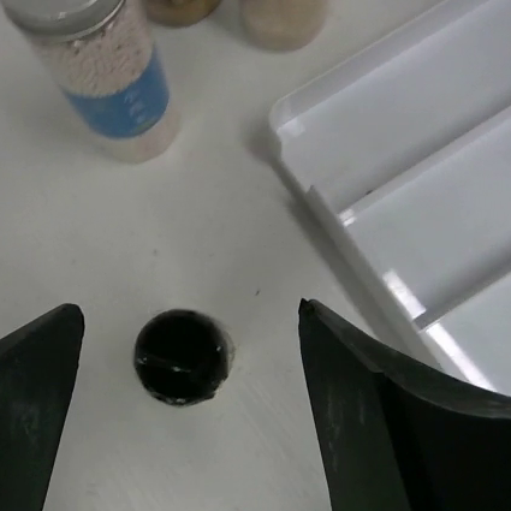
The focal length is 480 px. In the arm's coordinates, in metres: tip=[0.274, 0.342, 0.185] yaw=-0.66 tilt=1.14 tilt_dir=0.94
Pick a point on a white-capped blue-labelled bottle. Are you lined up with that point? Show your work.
White-capped blue-labelled bottle: pixel (102, 61)
Going straight down, the gripper lands at: (203, 329)
Gap right in the picture ≈ -0.045 m
Gap up in the picture ≈ 0.123 m
Picture right, in the arm's axes = (cos(yaw), sin(yaw)) = (cos(-0.66), sin(-0.66)) = (0.790, -0.613)
Picture up, in the arm's axes = (-sin(yaw), cos(yaw)) = (0.613, 0.790)
Move = gap right × picture right + gap up × picture up = -0.045 × (0.790, -0.613) + 0.123 × (0.613, 0.790) = (0.040, 0.125) m
Target = tip + move = (0.274, 0.342) + (0.040, 0.125) = (0.314, 0.467) m
Length of the move = √(0.040² + 0.125²) = 0.131 m
Lined up (within 0.02 m)? 0.131 ≥ 0.02, so no
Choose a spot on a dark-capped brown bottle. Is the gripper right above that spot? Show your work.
Dark-capped brown bottle: pixel (184, 354)
Going straight down, the gripper lands at: (203, 329)
Gap right in the picture ≈ -0.008 m
Gap up in the picture ≈ -0.009 m
Picture right, in the arm's axes = (cos(yaw), sin(yaw)) = (cos(-0.66), sin(-0.66)) = (0.790, -0.613)
Picture up, in the arm's axes = (-sin(yaw), cos(yaw)) = (0.613, 0.790)
Move = gap right × picture right + gap up × picture up = -0.008 × (0.790, -0.613) + (-0.009) × (0.613, 0.790) = (-0.012, -0.002) m
Target = tip + move = (0.274, 0.342) + (-0.012, -0.002) = (0.262, 0.340) m
Length of the move = √((-0.012)² + (-0.002)²) = 0.012 m
Lined up (within 0.02 m)? 0.012 < 0.02, so yes
